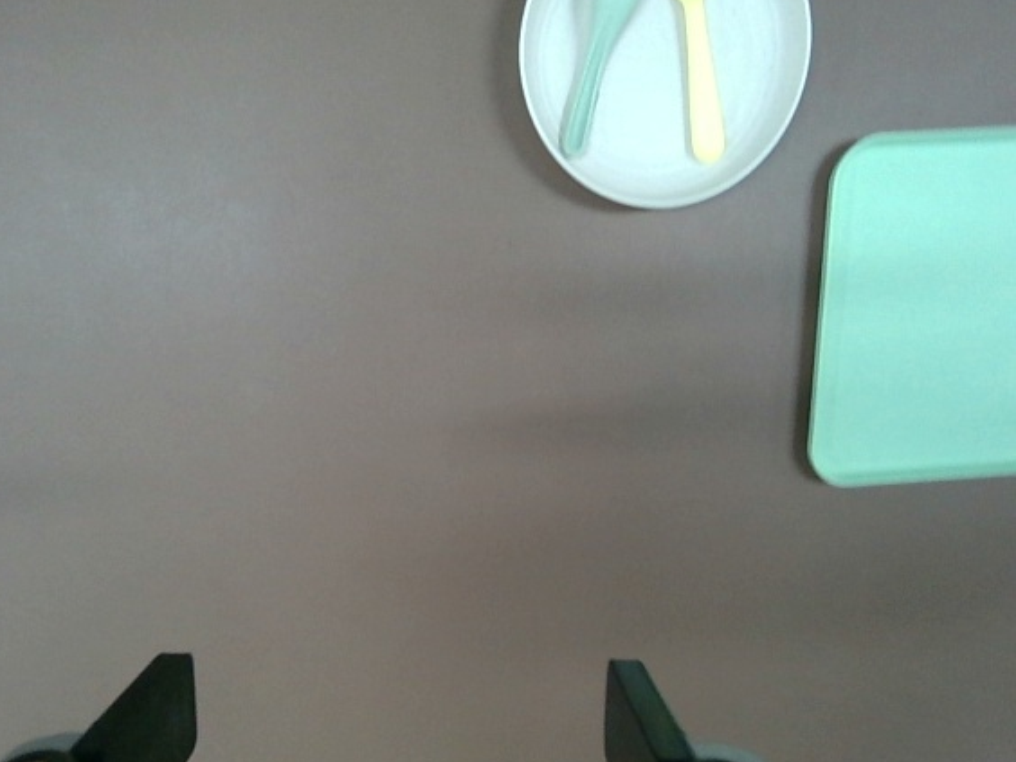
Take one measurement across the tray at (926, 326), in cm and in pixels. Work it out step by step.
Physical size ≈ 27.1 cm
Edge pixels: (911, 132), (911, 481)
Size in the image = 481 − 132 = 349 px
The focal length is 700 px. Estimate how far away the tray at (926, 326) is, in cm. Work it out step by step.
Distance from the camera = focal length × physical size ÷ size in the image = 700 × 27.1 ÷ 349 = 54.4 cm
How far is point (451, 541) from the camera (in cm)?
56.1
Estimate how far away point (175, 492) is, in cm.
53.7
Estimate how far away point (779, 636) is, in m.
0.601
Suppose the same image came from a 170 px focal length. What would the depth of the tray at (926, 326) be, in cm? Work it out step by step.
Distance from the camera = focal length × physical size ÷ size in the image = 170 × 27.1 ÷ 349 = 13.2 cm
